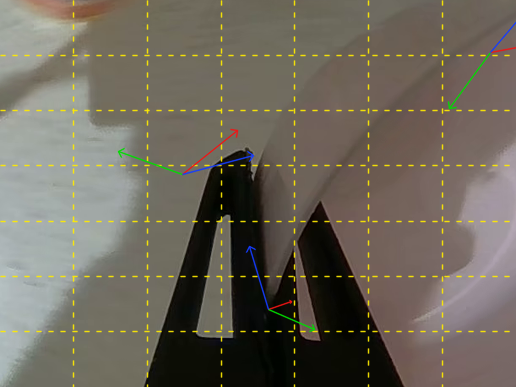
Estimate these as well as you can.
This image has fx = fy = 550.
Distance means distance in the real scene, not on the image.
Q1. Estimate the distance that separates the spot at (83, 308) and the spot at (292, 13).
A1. around 6.7in

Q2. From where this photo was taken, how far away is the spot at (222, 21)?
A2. around 9.9in

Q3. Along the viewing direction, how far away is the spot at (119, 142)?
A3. around 9.7in

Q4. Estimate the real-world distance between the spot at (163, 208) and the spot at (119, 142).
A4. around 1.5in

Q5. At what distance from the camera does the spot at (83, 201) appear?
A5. around 9.6in

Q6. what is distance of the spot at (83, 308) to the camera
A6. around 9.8in

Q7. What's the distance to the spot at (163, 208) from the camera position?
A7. around 10.1in

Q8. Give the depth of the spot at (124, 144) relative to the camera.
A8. around 9.7in

